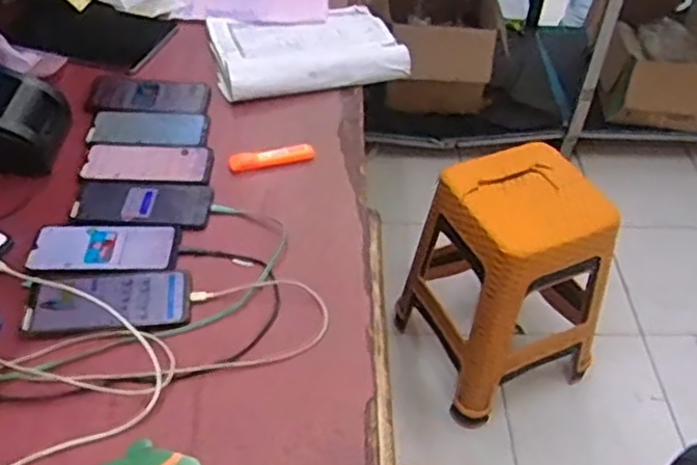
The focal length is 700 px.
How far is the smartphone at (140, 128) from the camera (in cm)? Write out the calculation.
Edges: (90, 128), (208, 132)
Actual size parallel to the image plane ≈ 16.8 cm
Apparent size = √((208 − 90)² + (132 − 128)²) = 118 px
Distance from the camera = focal length × actual size ÷ apparent size = 700 × 16.8 ÷ 118 = 99.7 cm
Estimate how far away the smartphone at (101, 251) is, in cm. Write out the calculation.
Edges: (30, 250), (175, 250)
Actual size parallel to the image plane ≈ 17.1 cm
Apparent size = 175 − 30 = 145 px
Distance from the camera = focal length × actual size ÷ apparent size = 700 × 17.1 ÷ 145 = 82.6 cm
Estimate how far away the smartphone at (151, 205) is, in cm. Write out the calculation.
Edges: (73, 204), (210, 208)
Actual size parallel to the image plane ≈ 17.3 cm
Apparent size = √((210 − 73)² + (208 − 204)²) = 137 px
Distance from the camera = focal length × actual size ÷ apparent size = 700 × 17.3 ÷ 137 = 88.4 cm
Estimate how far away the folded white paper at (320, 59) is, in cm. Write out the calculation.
Edges: (216, 61), (405, 46)
Actual size parallel to the image plane ≈ 31.8 cm
Apparent size = √((405 − 216)² + (61 − 46)²) = 190 px
Distance from the camera = focal length × actual size ÷ apparent size = 700 × 31.8 ÷ 190 = 117.2 cm
